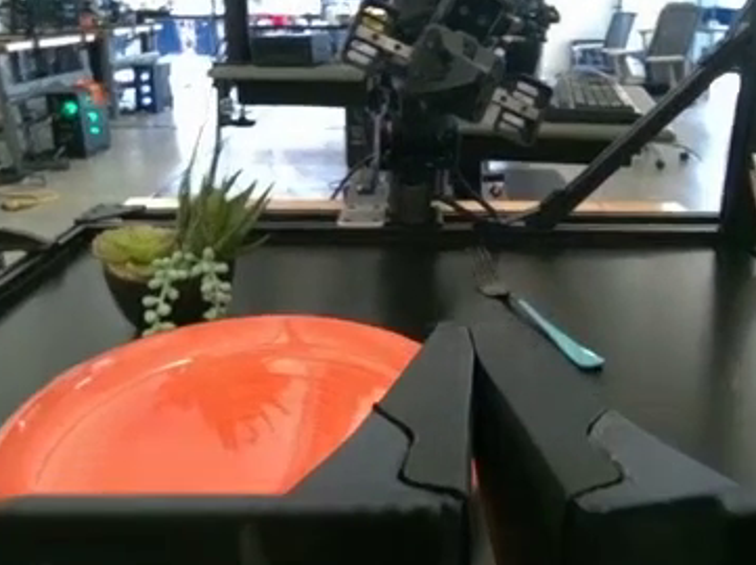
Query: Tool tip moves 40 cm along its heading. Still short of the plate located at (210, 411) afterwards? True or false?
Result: False.
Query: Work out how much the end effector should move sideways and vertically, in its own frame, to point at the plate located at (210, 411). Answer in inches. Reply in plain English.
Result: To line the gripper up with the plate located at (210, 411) in its own frame, it should move 5.3 in to the left and 7.4 in down.
